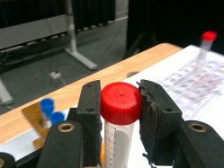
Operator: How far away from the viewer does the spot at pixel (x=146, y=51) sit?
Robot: Approx. 65.9 cm.
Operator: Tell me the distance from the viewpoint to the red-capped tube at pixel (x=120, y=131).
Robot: Approx. 9.4 cm.
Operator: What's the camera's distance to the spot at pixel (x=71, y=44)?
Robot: Approx. 184.6 cm.
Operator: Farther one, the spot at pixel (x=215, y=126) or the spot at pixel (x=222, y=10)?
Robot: The spot at pixel (x=222, y=10).
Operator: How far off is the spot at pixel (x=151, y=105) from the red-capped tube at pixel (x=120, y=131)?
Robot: Approx. 2.3 cm.
